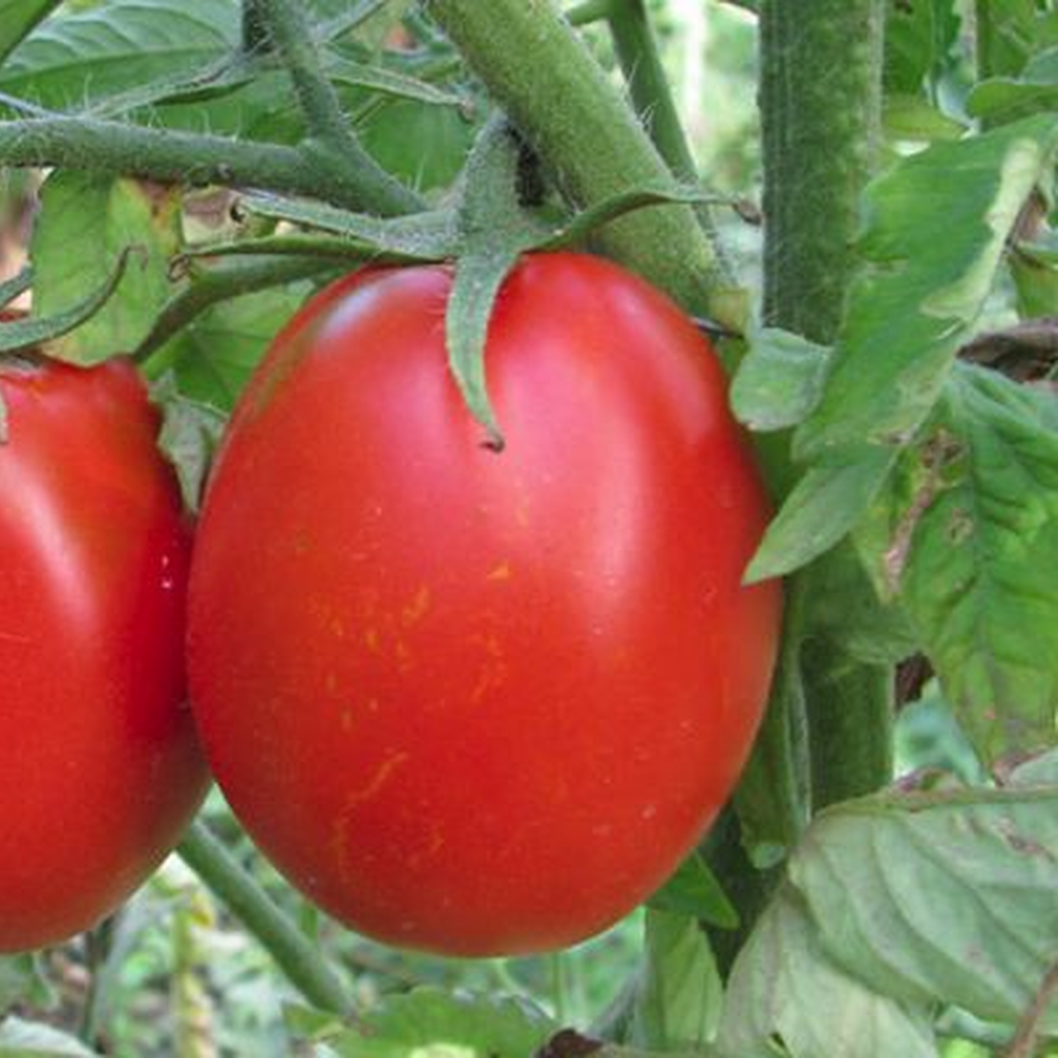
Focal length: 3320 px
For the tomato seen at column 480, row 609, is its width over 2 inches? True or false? true
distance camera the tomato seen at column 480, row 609 13.7 inches
